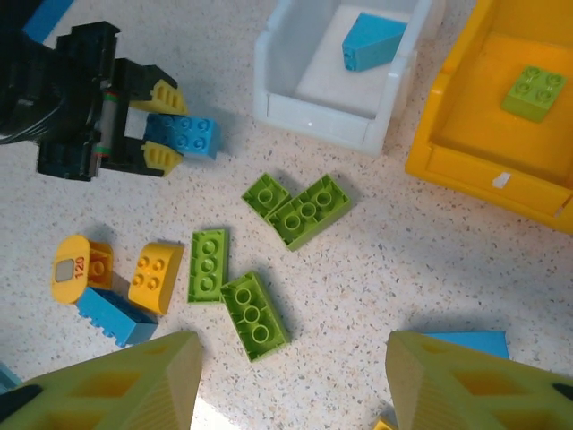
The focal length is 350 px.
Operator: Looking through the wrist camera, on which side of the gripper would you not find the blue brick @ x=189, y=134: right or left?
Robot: Right
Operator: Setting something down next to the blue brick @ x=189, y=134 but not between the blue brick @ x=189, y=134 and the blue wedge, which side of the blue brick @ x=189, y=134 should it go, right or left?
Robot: Left
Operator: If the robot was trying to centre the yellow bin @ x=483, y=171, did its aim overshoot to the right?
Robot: No
